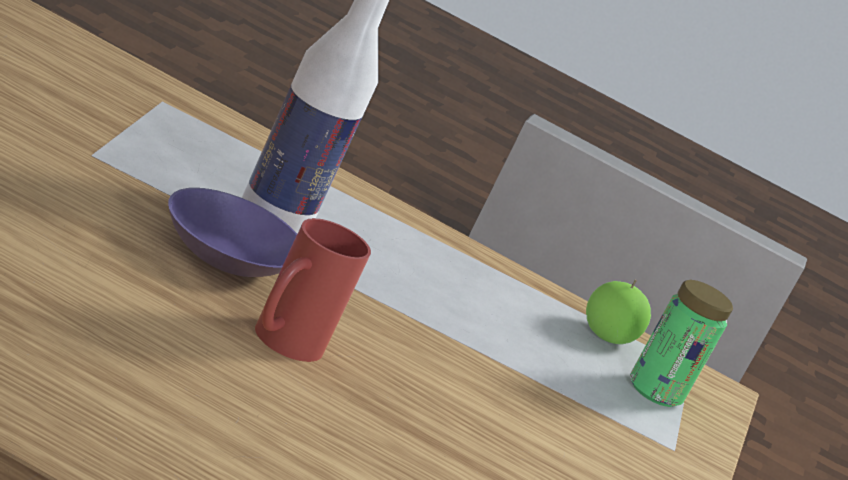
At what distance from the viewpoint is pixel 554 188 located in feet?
15.348

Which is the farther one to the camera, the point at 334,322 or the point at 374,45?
the point at 374,45

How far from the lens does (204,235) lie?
74.40 inches

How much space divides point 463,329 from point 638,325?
21.2 cm

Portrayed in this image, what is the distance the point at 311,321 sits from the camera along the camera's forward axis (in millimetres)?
1737

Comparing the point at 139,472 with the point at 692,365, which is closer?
the point at 139,472

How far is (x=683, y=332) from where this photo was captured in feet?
6.463

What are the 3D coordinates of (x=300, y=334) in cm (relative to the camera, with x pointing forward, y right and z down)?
(174.1, -10.9, 8.4)

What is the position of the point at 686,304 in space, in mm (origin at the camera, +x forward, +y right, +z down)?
(1968, 263, 65)

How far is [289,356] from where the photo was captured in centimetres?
175.0

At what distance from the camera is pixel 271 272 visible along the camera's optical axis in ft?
6.006

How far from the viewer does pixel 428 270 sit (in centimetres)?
205.7

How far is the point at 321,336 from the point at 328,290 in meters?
0.049

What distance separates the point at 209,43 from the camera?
531.6cm

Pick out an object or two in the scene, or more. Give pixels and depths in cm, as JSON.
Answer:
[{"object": "bowl", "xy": [231, 232], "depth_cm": 191.5}, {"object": "jar", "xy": [681, 343], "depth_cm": 197.3}]

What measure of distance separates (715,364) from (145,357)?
3193mm

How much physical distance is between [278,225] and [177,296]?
7.40 inches
